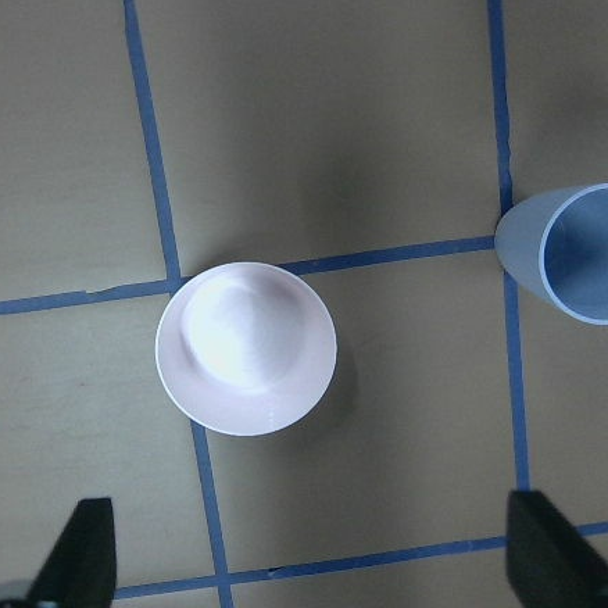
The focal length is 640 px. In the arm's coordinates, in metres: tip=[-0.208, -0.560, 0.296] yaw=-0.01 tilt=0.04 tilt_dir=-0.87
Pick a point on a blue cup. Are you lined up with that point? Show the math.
Blue cup: at (593, 247)
Going straight down, the gripper lands at: (265, 297)
Offset right in the picture ≈ 0.221 m
Offset up in the picture ≈ 0.033 m
Picture right, in the arm's axes = (cos(yaw), sin(yaw)) = (cos(-0.01), sin(-0.01)) = (1.000, -0.010)
Picture up, in the arm's axes = (-sin(yaw), cos(yaw)) = (0.010, 1.000)
Move = offset right · picture right + offset up · picture up = 0.221 · (1.000, -0.010) + 0.033 · (0.010, 1.000) = (0.221, 0.031) m
Goal = tip + move = (-0.208, -0.560) + (0.221, 0.031) = (0.013, -0.529) m
Length of the move = √(0.221² + 0.031²) = 0.223 m
Lined up (within 0.02 m)? 0.223 ≥ 0.02, so no
